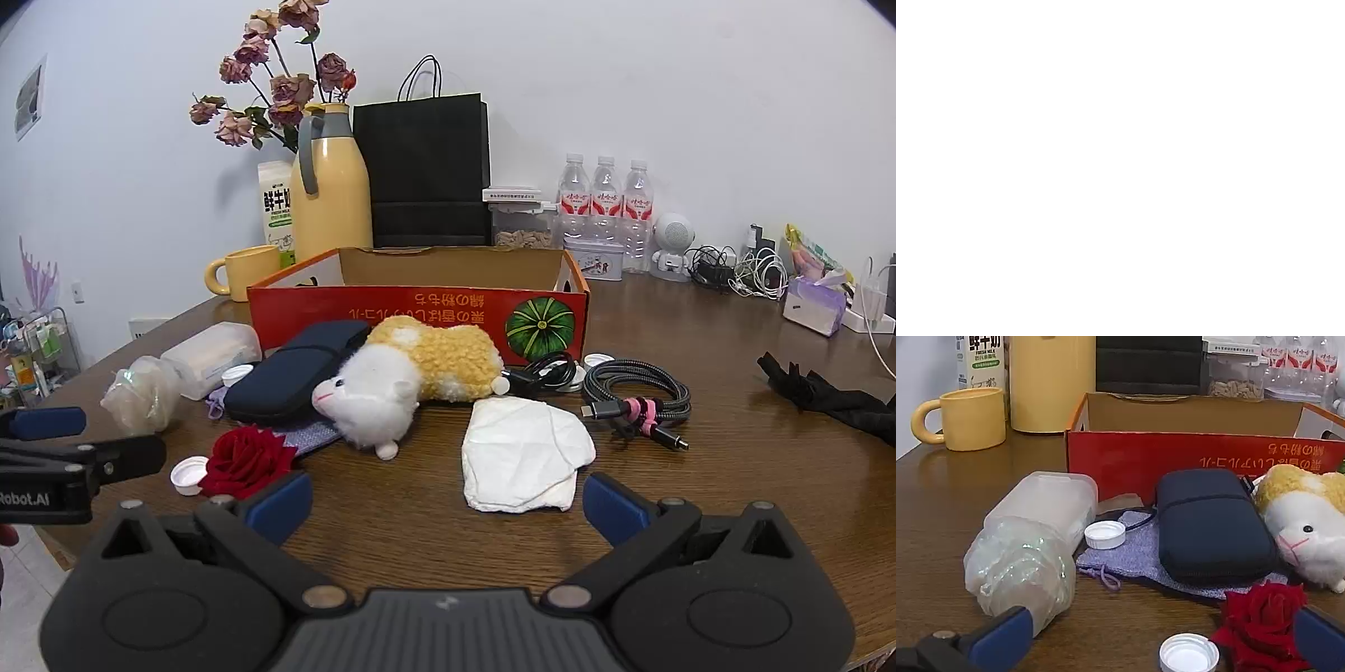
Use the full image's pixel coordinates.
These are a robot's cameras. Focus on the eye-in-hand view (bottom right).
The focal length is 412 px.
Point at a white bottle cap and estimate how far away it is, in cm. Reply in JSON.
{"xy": [1189, 658], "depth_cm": 19.7}
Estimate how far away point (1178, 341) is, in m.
0.70
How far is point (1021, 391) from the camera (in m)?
0.58
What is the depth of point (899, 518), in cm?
33.3
